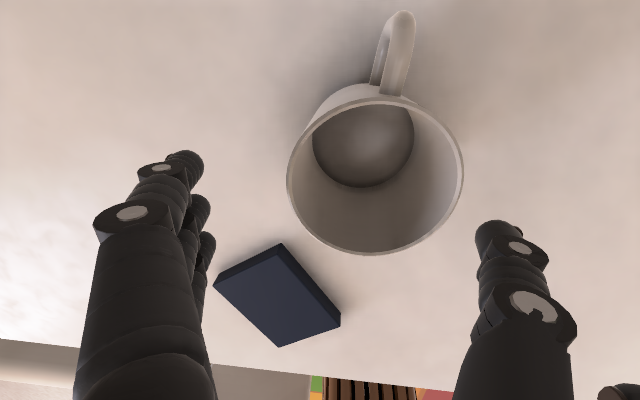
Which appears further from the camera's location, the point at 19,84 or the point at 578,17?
the point at 19,84

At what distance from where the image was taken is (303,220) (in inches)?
5.96

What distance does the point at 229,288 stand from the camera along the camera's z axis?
0.932ft

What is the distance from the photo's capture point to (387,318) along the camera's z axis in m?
0.316

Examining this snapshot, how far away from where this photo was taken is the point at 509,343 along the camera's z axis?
68 mm

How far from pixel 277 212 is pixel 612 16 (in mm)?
273

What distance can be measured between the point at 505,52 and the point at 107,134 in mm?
318

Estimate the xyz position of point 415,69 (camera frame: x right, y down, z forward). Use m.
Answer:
(0.068, -0.093, 0.190)

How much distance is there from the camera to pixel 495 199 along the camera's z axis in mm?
233

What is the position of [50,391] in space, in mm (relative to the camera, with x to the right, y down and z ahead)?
(-1082, 769, 1073)

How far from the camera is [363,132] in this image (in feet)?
0.684

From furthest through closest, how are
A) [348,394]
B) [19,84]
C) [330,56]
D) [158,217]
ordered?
[348,394], [19,84], [330,56], [158,217]

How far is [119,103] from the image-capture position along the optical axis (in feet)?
0.718

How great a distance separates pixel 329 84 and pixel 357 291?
0.216 metres

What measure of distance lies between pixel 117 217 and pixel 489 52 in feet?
0.747

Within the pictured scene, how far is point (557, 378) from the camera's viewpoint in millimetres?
62

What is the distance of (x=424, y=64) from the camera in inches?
7.41

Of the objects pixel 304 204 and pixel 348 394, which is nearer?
pixel 304 204

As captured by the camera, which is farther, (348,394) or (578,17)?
(348,394)

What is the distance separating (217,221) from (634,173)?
360mm

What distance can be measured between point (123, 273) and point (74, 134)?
0.867 feet

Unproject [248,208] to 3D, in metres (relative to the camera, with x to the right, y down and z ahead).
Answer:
(-0.069, 0.008, 0.258)

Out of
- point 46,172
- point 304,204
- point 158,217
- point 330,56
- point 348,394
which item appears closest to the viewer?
point 158,217
